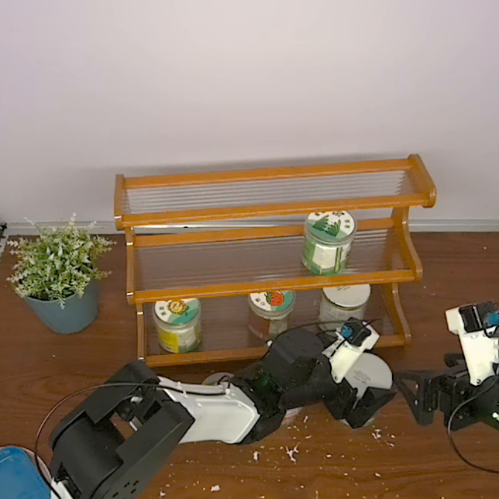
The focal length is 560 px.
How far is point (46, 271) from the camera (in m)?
0.940
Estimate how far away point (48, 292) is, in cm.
97.6
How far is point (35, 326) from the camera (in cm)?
107.1
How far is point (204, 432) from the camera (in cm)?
60.9
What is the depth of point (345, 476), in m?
0.889
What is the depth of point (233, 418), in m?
0.671
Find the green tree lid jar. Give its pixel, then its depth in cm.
(326, 244), 90.4 cm
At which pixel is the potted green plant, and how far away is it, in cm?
(57, 272), 96.5 cm
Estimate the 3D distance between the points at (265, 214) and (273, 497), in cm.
43.5
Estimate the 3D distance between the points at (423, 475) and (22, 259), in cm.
74.4
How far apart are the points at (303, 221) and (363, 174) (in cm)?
12.7
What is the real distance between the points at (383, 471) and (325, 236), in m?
0.385
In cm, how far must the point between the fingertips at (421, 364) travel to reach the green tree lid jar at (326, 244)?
25.2
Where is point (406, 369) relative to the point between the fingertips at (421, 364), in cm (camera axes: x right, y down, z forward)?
-3.7, -0.1, -5.2
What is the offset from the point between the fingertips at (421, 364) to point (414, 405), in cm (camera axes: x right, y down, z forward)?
-3.2, 3.9, -6.7
